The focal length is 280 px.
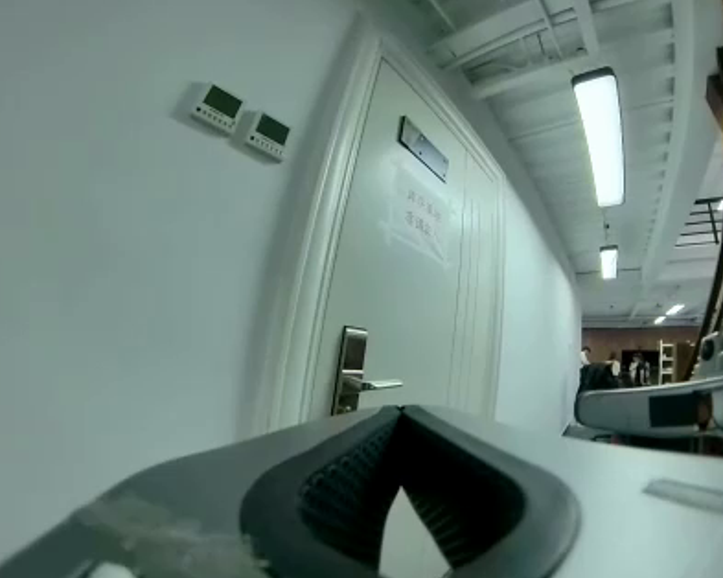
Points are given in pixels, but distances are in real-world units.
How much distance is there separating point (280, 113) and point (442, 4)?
37.99 inches

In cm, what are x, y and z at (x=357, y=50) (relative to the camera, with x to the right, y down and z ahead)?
(-2.5, -69.1, 64.3)

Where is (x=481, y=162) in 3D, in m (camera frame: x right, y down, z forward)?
(0.577, -0.610, 1.186)

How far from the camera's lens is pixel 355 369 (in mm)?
683

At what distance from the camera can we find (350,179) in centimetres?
67.3

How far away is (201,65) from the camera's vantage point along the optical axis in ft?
1.33

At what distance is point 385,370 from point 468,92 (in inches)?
54.55

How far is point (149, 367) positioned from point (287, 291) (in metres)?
0.28

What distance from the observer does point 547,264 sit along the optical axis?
6.922 ft

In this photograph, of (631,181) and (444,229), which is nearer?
(444,229)

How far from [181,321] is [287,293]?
0.649 feet

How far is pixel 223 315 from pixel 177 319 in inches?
3.10

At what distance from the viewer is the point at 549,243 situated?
2205 millimetres

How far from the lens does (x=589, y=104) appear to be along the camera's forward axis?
844mm

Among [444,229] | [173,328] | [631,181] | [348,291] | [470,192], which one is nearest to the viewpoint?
[173,328]

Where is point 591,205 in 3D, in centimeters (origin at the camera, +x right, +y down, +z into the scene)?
(205.0, -71.7, 193.4)

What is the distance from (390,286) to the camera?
77.5 centimetres

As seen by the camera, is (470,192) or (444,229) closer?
(444,229)

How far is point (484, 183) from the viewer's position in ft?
3.97

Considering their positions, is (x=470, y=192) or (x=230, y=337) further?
(x=470, y=192)

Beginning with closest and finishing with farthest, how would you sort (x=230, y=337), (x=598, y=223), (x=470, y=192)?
(x=230, y=337), (x=470, y=192), (x=598, y=223)

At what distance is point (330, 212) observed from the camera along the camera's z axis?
623mm

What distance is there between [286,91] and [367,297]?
53.6 centimetres
